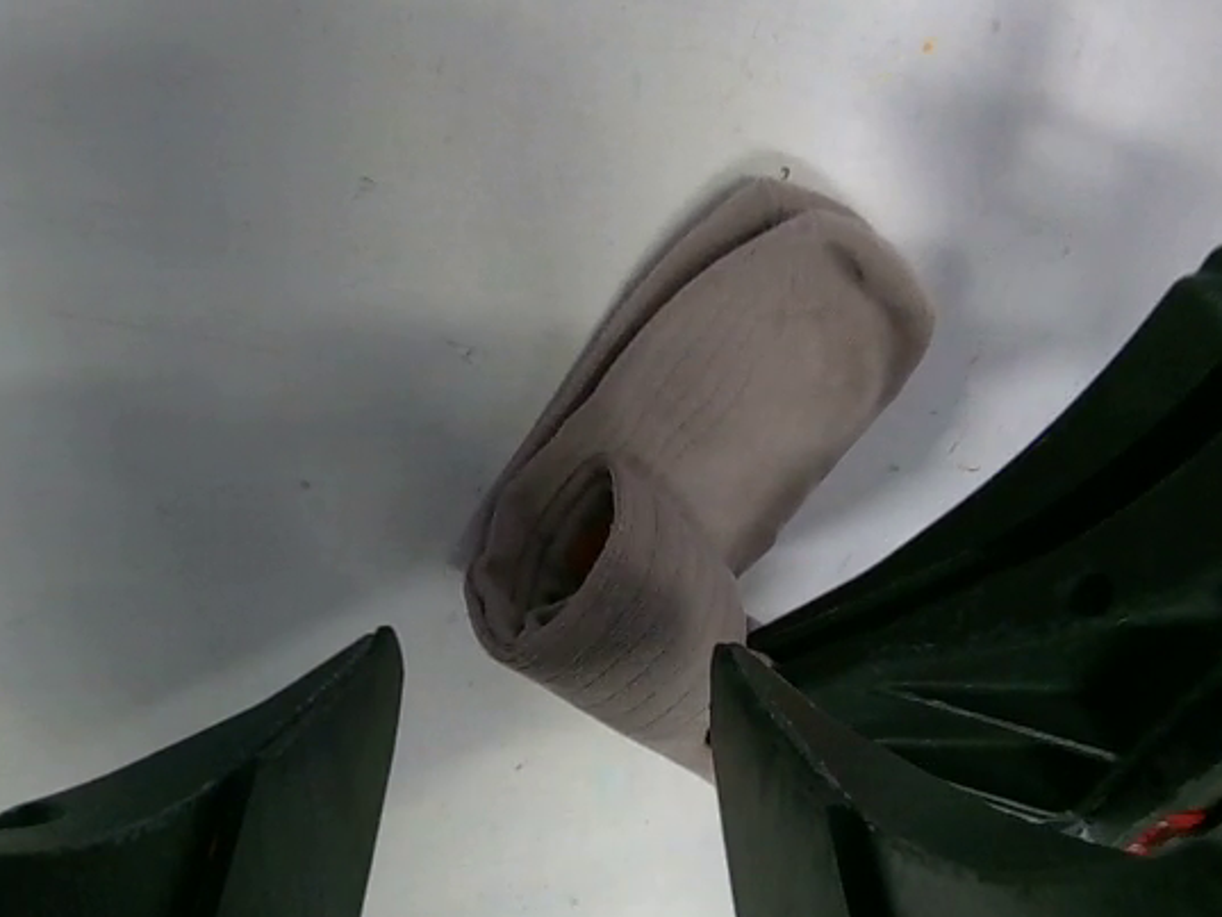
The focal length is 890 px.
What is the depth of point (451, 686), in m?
0.190
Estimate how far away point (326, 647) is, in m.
0.166
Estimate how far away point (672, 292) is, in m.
0.174
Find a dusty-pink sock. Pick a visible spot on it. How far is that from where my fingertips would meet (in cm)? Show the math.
Where the fingertips would meet: pixel (552, 658), depth ~ 14.9 cm
Dusty-pink sock: pixel (695, 488), depth ~ 20.0 cm
Forward = object depth - fingertip depth = 20.0 - 14.9 = 5.1 cm
Right of the fingertips ~ 3.0 cm
Down from the fingertips ~ -3.2 cm
Straight-line distance = sqrt(forward**2 + right**2 + down**2) = sqrt(5.1**2 + 3.0**2 + (-3.2)**2) = 6.7 cm
